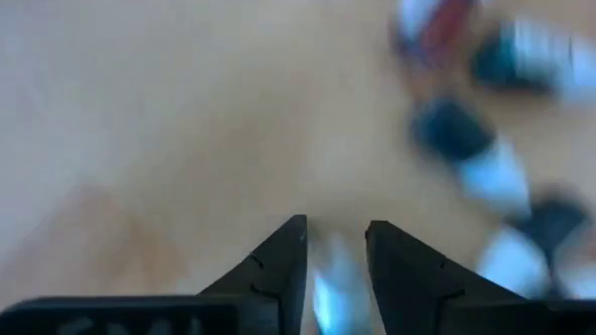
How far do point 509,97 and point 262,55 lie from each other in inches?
3.62

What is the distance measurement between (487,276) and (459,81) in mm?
70

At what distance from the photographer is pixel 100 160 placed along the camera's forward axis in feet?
0.341

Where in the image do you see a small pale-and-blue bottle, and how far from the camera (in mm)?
(330,281), 113 mm

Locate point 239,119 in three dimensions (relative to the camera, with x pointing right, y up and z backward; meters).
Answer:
(-0.019, 0.016, -0.108)

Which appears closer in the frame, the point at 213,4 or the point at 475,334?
the point at 475,334

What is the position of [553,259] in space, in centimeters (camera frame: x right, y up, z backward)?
(9.2, -3.3, -11.3)

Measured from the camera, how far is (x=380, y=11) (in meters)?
0.112

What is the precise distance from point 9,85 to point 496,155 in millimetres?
159

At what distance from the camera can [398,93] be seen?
113mm

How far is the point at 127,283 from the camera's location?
0.107 metres

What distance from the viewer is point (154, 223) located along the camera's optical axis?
0.107 m

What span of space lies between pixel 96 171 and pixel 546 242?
0.508ft

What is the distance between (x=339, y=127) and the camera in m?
0.111

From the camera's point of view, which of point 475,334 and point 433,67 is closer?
point 475,334

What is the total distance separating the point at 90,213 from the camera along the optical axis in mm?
105

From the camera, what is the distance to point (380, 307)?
8.9 cm
